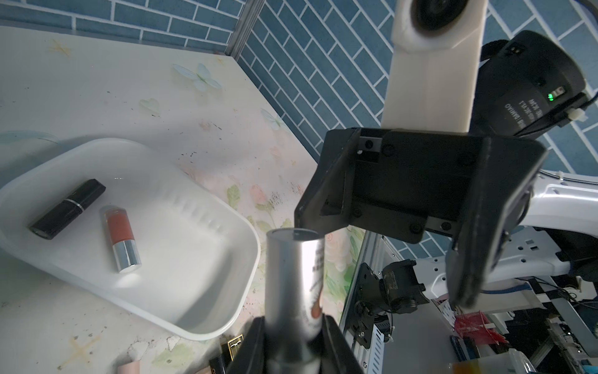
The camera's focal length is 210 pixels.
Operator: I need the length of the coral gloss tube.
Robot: 76 millimetres
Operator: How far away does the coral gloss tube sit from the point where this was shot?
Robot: 254 millimetres
